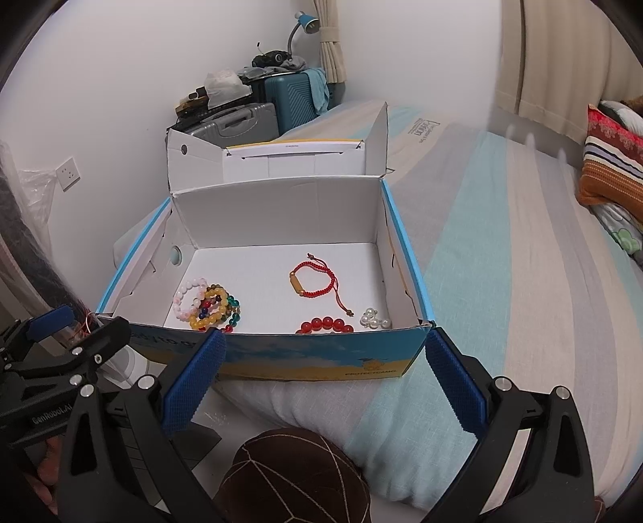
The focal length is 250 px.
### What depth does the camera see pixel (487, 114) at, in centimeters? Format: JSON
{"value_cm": 86.2}

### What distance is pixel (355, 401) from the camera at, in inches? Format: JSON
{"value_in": 9.3}

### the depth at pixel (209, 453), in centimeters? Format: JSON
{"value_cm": 55.9}

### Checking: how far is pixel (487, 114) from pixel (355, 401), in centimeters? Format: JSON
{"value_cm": 131.1}

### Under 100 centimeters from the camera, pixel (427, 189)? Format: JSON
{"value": true}

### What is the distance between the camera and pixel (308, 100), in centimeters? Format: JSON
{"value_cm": 102.1}

